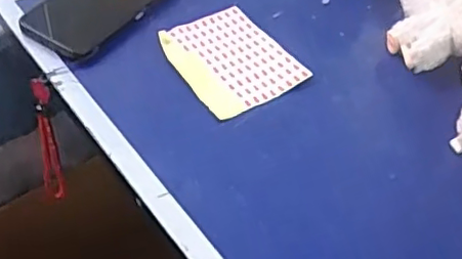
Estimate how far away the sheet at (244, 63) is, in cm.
57.2
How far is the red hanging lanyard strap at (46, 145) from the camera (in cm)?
59.5
